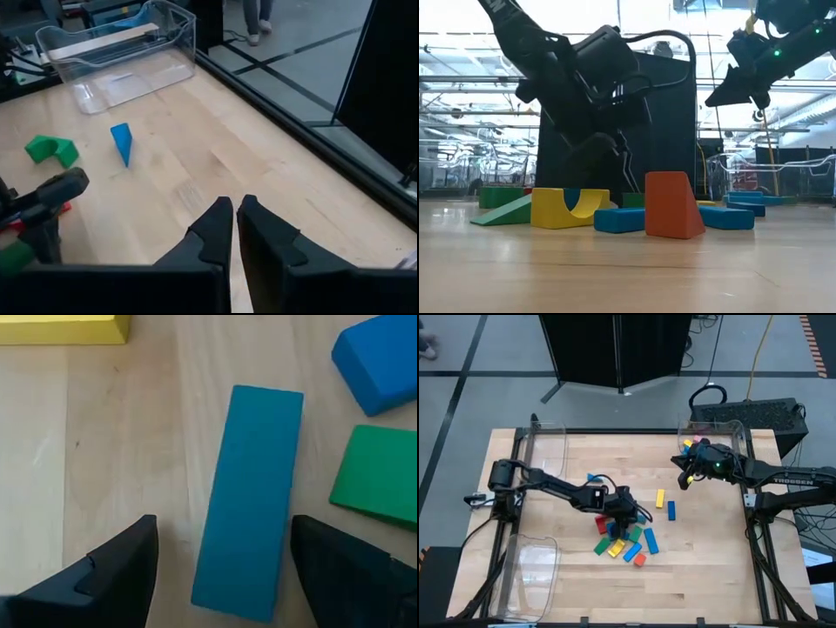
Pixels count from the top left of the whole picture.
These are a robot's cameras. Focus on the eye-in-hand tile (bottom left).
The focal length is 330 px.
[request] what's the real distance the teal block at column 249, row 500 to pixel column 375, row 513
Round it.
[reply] Approx. 4 cm
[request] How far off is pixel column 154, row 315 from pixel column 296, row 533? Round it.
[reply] Approx. 10 cm
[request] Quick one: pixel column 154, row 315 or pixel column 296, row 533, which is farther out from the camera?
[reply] Pixel column 154, row 315
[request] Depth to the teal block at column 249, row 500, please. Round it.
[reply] Approx. 10 cm
